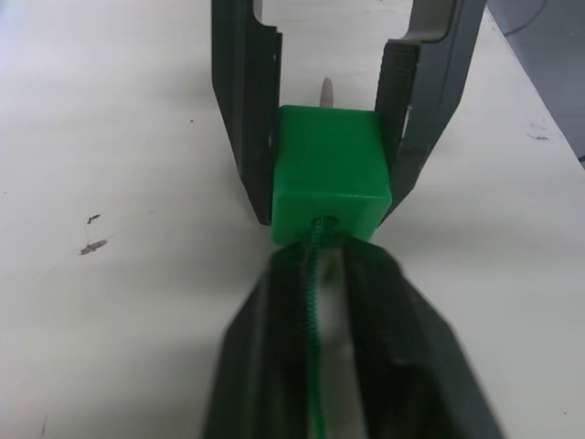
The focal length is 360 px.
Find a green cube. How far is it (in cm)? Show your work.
Location: (331, 169)
Edges: (274, 174), (389, 180)
Span in the image = √((389 - 274)² + (180 - 174)²) = 115 px
Actual span ≈ 2.7 cm
Depth = focal length × actual span / span in the image = 360 × 2.7 / 115 = 8.5 cm
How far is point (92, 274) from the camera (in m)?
0.101
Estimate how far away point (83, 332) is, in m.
0.093
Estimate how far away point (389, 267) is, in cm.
7.8
